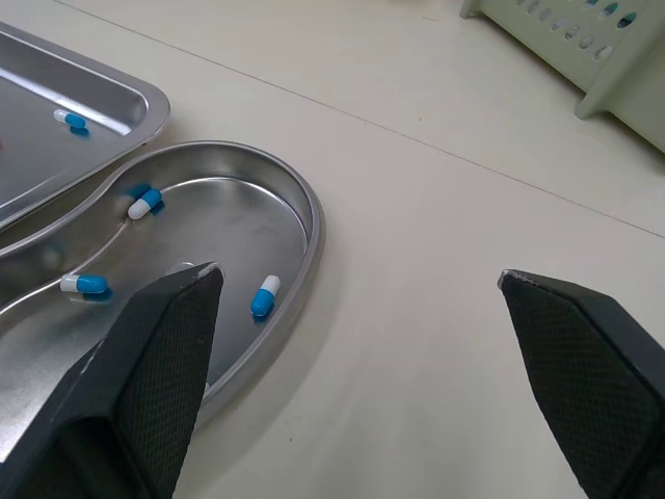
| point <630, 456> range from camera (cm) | 6 |
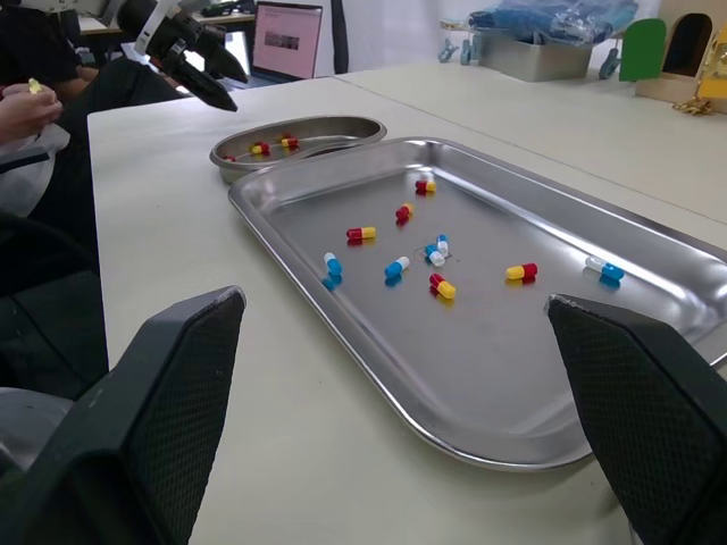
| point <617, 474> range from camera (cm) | 8 |
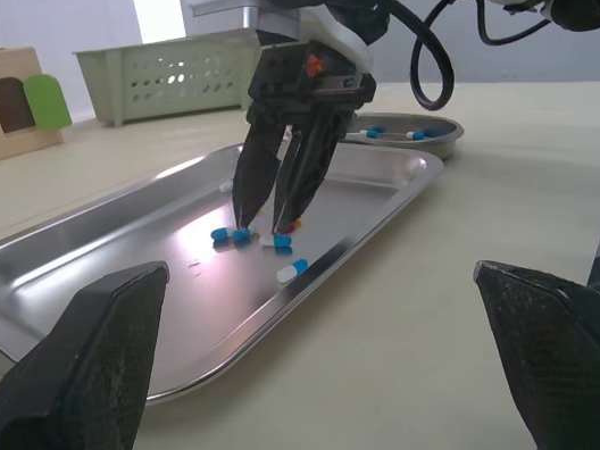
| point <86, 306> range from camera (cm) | 7 |
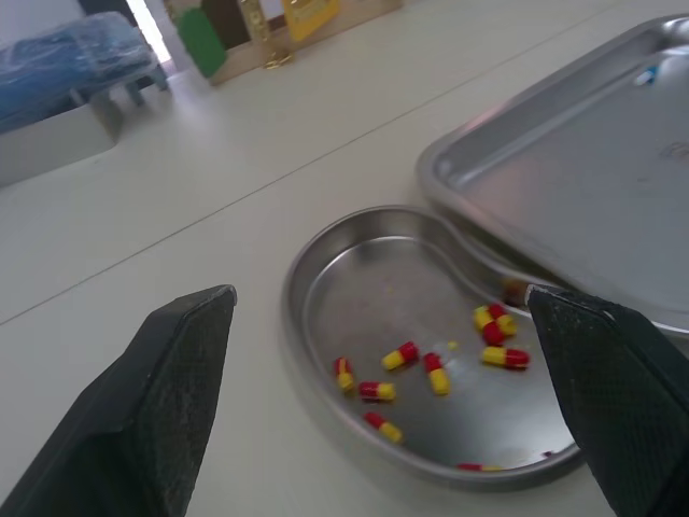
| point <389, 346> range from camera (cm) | 22 |
